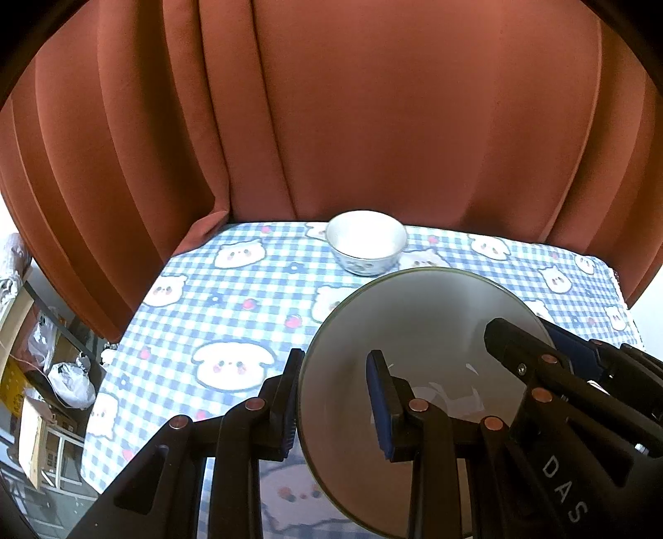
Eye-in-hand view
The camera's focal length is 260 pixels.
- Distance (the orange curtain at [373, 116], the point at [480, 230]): 13.3 inches
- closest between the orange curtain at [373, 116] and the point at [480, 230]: The orange curtain at [373, 116]
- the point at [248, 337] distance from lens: 13.6 inches
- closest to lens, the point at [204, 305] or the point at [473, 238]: The point at [204, 305]
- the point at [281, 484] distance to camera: 8.5 inches
